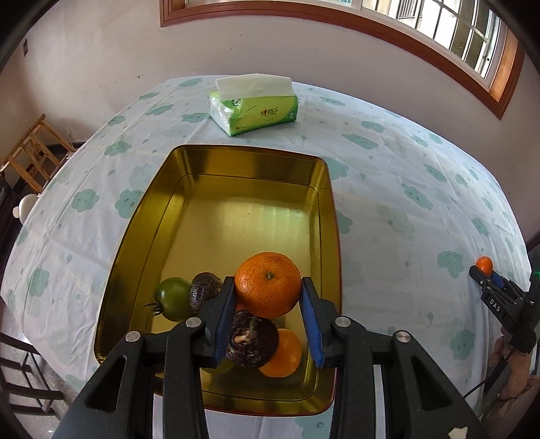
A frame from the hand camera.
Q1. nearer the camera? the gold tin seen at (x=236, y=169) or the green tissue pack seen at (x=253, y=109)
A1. the gold tin

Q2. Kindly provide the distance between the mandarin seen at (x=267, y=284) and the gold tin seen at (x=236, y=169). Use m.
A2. 0.173 m

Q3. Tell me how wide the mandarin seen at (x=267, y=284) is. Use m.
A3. 0.035 m

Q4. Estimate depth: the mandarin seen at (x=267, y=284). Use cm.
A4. 10.2 cm

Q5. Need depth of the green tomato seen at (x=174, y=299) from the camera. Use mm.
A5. 141 mm

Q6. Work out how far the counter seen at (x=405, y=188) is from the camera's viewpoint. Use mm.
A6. 278 mm

